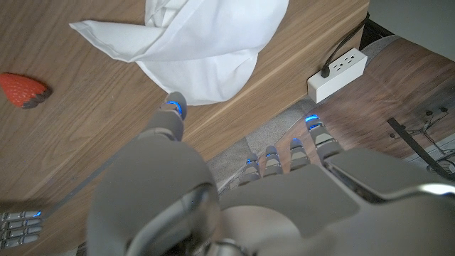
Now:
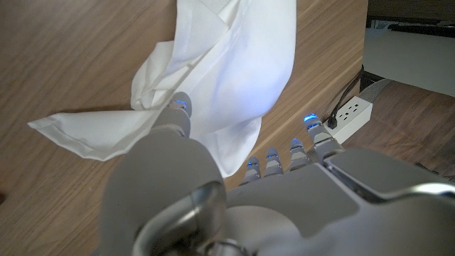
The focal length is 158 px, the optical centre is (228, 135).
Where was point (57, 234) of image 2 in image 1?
[89, 131]
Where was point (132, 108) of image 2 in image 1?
[146, 25]
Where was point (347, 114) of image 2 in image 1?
[341, 65]
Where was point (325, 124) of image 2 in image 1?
[319, 73]
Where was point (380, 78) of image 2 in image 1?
[389, 33]
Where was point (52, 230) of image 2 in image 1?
[86, 127]
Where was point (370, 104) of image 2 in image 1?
[365, 57]
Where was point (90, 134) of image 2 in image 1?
[115, 41]
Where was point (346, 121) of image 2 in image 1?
[338, 72]
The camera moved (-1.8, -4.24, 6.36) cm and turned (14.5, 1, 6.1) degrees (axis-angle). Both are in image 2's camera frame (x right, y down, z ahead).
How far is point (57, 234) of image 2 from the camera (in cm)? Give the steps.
Match in image 1: (89, 131)
Lens distortion: small, but non-square pixels can throw off triangulation
Estimated depth ≈ 26.3 cm
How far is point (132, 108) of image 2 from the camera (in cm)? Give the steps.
Match in image 1: (146, 25)
Lens distortion: small, but non-square pixels can throw off triangulation
Estimated depth ≈ 20.1 cm
